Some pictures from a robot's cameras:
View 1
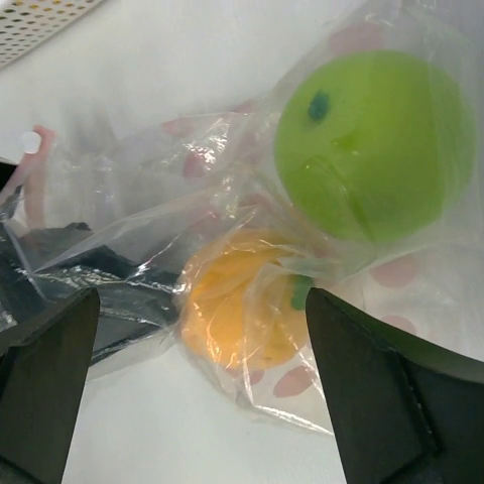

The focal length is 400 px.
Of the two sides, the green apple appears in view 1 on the right.
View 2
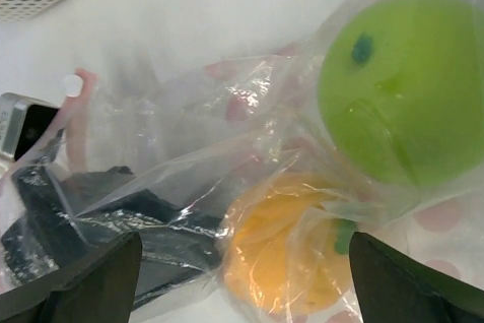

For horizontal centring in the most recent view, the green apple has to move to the left.
